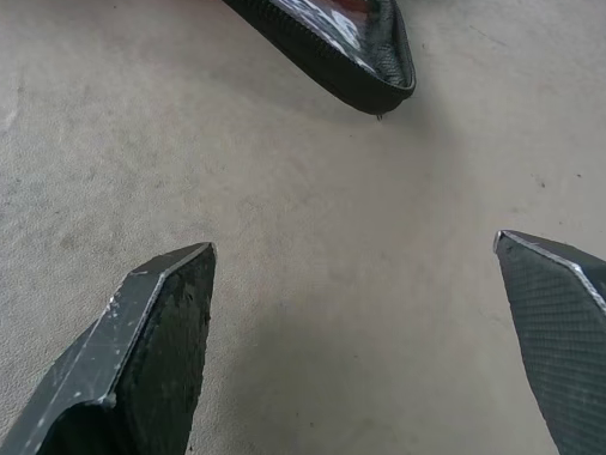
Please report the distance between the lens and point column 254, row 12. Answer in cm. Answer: 13 cm.
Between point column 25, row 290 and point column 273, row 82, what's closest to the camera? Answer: Point column 25, row 290.
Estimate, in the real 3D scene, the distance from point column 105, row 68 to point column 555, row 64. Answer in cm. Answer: 19 cm.
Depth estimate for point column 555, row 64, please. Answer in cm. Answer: 22 cm.
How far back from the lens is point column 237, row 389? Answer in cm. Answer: 10 cm.
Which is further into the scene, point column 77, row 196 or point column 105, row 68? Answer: Point column 105, row 68.
